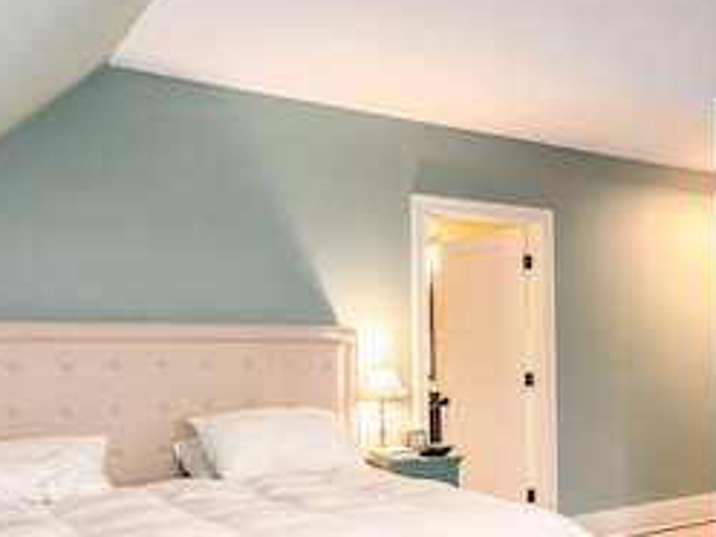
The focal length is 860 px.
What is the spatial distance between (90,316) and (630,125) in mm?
3032

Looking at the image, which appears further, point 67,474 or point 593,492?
point 593,492

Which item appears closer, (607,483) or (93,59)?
(93,59)

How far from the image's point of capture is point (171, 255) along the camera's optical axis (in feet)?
14.6

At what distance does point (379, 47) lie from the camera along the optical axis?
3.90m

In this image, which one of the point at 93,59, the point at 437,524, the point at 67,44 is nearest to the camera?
the point at 437,524

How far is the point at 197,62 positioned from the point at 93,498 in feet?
6.49

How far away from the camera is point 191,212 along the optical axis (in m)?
4.50

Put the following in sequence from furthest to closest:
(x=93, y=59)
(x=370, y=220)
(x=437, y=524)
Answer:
(x=370, y=220) → (x=93, y=59) → (x=437, y=524)

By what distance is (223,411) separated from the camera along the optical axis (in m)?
4.36

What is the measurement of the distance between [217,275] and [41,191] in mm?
826

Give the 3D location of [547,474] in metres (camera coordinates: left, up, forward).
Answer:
(-1.18, -1.29, 5.16)

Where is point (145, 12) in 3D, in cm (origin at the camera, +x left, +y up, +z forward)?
(76, 95, 369)

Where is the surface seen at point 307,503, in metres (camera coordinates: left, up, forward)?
(0.17, -0.85, 3.11)

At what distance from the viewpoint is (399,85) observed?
4.42 m

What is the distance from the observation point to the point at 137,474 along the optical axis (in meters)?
4.18

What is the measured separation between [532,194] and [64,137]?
8.47 ft

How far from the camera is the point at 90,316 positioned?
427 cm

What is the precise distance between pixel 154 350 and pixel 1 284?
26.2 inches

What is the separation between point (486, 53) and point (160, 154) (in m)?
1.64

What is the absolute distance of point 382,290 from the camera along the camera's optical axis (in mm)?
4886

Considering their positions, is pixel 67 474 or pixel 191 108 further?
pixel 191 108

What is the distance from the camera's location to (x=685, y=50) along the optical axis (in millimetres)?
3625
